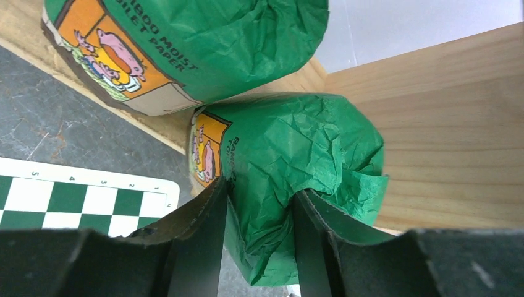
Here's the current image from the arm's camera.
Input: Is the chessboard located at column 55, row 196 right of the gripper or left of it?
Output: left
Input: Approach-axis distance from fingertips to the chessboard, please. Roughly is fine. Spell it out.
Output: eight centimetres
